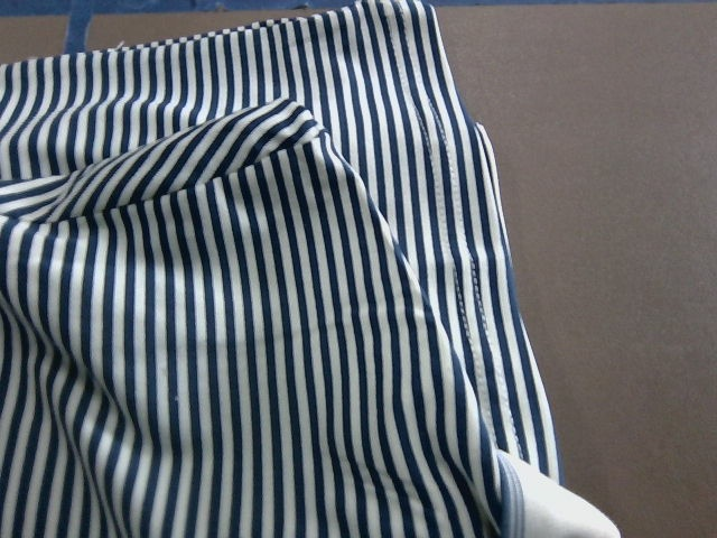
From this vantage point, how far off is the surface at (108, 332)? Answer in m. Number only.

0.167

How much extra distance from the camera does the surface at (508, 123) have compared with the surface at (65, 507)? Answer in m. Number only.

0.052

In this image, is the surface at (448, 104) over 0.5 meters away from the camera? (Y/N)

N

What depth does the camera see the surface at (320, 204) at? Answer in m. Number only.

0.185

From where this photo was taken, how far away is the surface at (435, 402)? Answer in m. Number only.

0.163

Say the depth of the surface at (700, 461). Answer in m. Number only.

0.174

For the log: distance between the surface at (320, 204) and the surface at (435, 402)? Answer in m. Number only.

0.078

